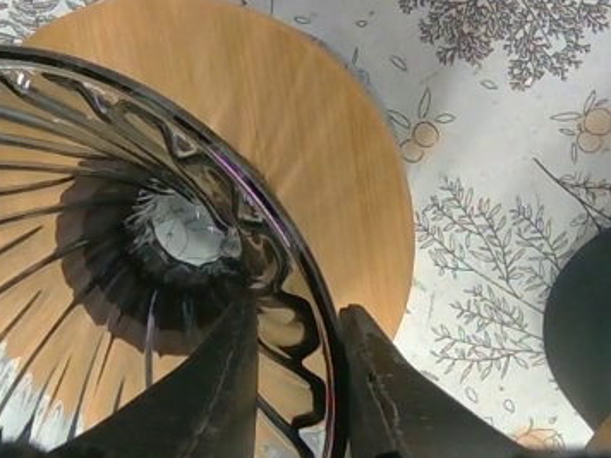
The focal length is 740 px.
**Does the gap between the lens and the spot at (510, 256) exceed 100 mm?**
Yes

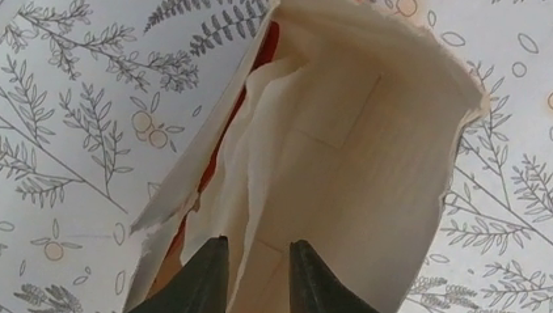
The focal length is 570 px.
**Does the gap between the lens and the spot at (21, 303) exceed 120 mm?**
Yes

